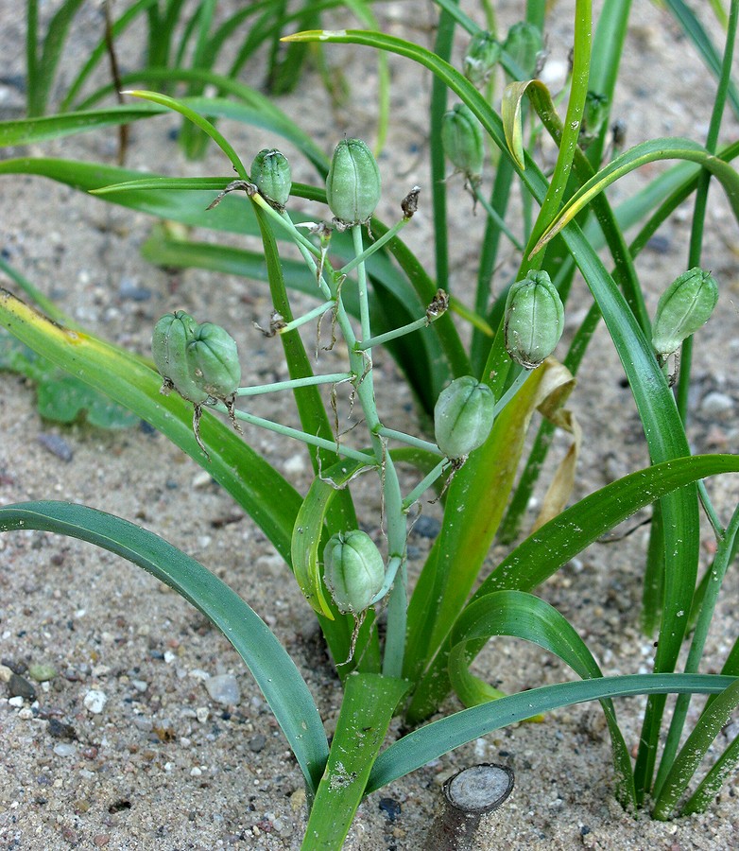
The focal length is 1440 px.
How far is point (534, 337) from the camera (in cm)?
25.5
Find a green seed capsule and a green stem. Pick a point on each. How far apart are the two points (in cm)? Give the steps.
Green seed capsule: pixel (533, 320), depth ≈ 25.4 cm
Green stem: pixel (296, 434), depth ≈ 26.5 cm
Offset in the image plane ≈ 4.7 cm
Depth offset = 26.5 - 25.4 = 1.1 cm
Total distance = sqrt(offset in the image plane^2 + depth offset^2) = sqrt(4.7^2 + 1.1^2) = 4.8 cm
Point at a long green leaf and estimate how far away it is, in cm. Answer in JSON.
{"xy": [630, 359], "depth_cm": 29.4}
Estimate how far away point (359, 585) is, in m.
0.262
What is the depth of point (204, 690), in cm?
34.4
